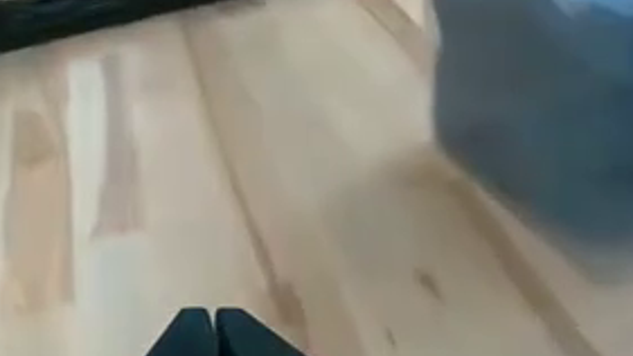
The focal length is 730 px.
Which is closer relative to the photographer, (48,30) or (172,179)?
(172,179)

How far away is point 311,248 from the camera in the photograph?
391 millimetres

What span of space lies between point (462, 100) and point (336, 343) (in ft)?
0.515

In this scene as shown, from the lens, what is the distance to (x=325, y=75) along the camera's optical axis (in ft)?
1.747

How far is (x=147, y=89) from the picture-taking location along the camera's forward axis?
0.541m

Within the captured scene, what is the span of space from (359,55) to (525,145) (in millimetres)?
196

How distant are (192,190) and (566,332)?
0.697 ft

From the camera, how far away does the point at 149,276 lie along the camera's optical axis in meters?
0.379

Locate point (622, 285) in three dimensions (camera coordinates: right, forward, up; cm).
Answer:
(13.3, 36.1, -4.9)

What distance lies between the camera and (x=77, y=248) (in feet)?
1.315

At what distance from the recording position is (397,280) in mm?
370

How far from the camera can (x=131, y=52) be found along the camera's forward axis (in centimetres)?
59.1

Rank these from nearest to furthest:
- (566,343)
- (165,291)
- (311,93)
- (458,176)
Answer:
(566,343), (165,291), (458,176), (311,93)

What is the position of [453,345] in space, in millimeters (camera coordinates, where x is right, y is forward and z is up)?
(58, 336, -74)

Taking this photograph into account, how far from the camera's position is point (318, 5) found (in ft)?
2.045

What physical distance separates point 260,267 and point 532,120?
146 millimetres

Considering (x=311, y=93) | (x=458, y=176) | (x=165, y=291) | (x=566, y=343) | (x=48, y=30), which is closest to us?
(x=566, y=343)

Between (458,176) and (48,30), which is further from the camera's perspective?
(48,30)

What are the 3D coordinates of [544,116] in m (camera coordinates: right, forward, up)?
(0.099, 0.361, 0.027)

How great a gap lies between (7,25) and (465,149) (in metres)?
0.400

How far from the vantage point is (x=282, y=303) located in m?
0.361

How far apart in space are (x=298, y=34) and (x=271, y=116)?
0.374 feet

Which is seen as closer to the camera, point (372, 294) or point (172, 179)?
point (372, 294)
